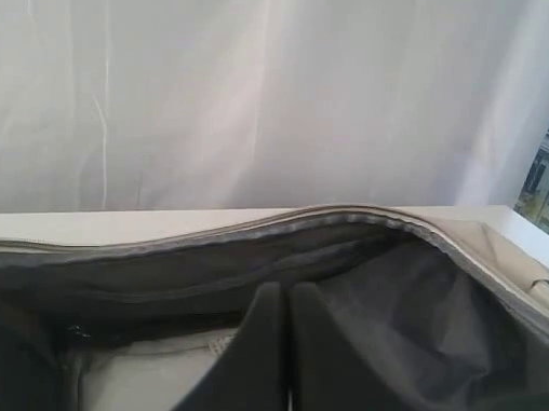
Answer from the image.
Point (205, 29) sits 27.9 inches from the camera.
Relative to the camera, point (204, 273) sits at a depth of 14.4 inches.
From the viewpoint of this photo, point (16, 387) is 11.4 inches away.
